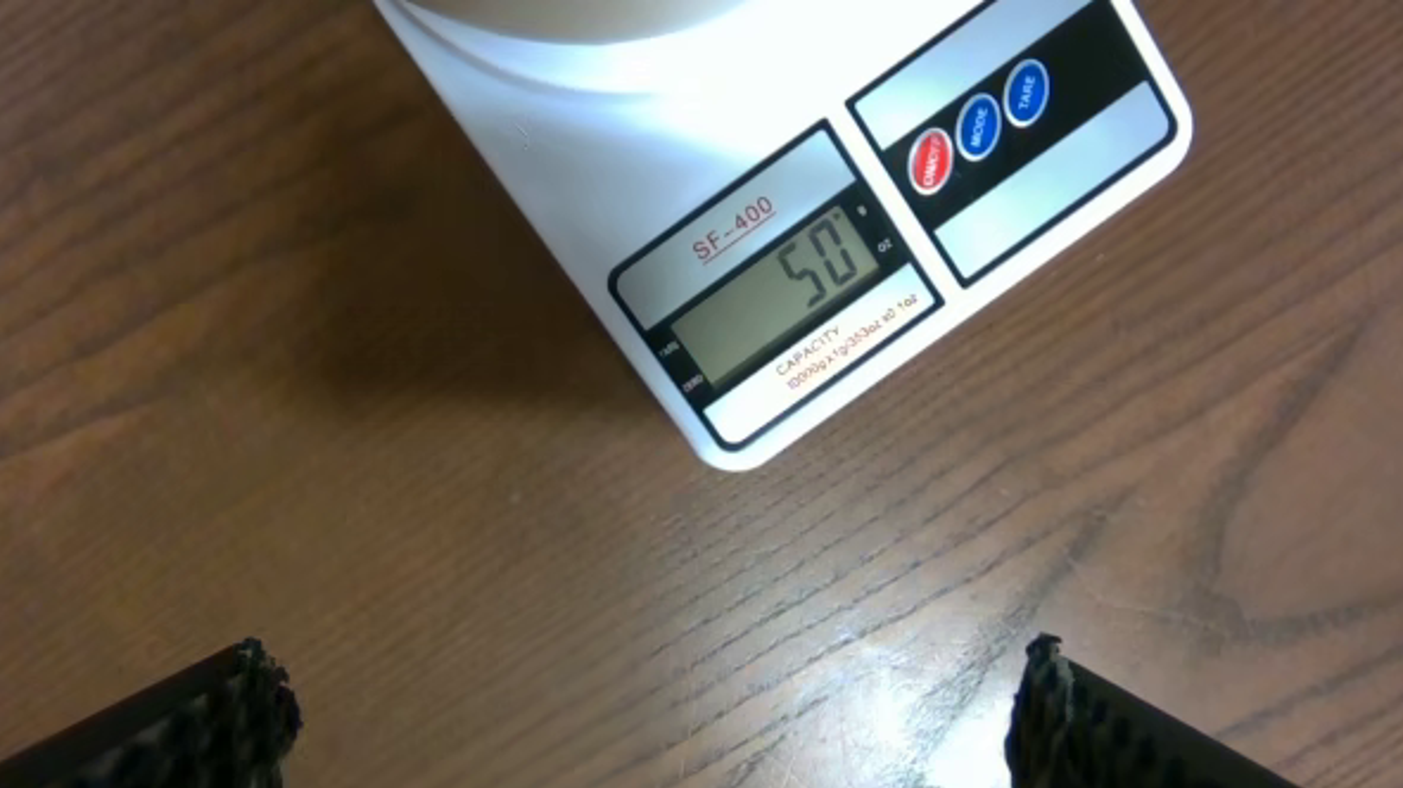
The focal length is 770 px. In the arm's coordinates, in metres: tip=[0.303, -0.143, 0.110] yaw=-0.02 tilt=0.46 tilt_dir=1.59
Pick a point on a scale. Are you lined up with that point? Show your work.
Scale: pixel (796, 169)
Spot straight below the gripper: (661, 549)
Offset right in the picture ≈ 0.033 m
Offset up in the picture ≈ 0.098 m
Picture right, in the arm's axes = (cos(yaw), sin(yaw)) = (cos(-0.02), sin(-0.02)) = (1.000, -0.020)
Picture up, in the arm's axes = (-sin(yaw), cos(yaw)) = (0.020, 1.000)
Move = offset right × picture right + offset up × picture up = 0.033 × (1.000, -0.020) + 0.098 × (0.020, 1.000) = (0.035, 0.097) m
New position = tip + move = (0.303, -0.143) + (0.035, 0.097) = (0.338, -0.046) m
Distance to move = √(0.035² + 0.097²) = 0.103 m
Lined up (within 0.02 m)? 0.103 ≥ 0.02, so no
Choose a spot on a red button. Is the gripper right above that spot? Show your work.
Red button: pixel (931, 153)
Spot straight below the gripper: (661, 549)
Offset right in the picture ≈ 0.067 m
Offset up in the picture ≈ 0.103 m
Picture right, in the arm's axes = (cos(yaw), sin(yaw)) = (cos(-0.02), sin(-0.02)) = (1.000, -0.020)
Picture up, in the arm's axes = (-sin(yaw), cos(yaw)) = (0.020, 1.000)
Move = offset right × picture right + offset up × picture up = 0.067 × (1.000, -0.020) + 0.103 × (0.020, 1.000) = (0.069, 0.102) m
New position = tip + move = (0.303, -0.143) + (0.069, 0.102) = (0.372, -0.041) m
Distance to move = √(0.069² + 0.102²) = 0.123 m
Lined up (within 0.02 m)? 0.123 ≥ 0.02, so no
